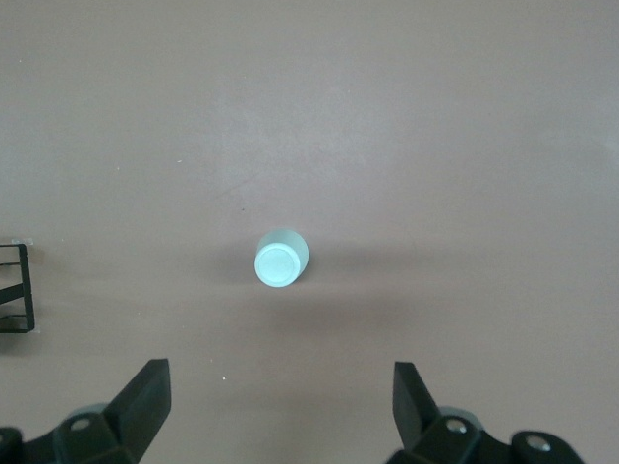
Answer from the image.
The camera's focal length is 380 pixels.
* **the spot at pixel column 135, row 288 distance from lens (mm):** 561
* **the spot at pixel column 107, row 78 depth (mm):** 528
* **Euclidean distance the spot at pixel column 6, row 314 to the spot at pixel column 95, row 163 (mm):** 263
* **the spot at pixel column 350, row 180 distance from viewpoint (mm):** 542
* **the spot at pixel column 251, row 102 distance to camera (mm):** 530
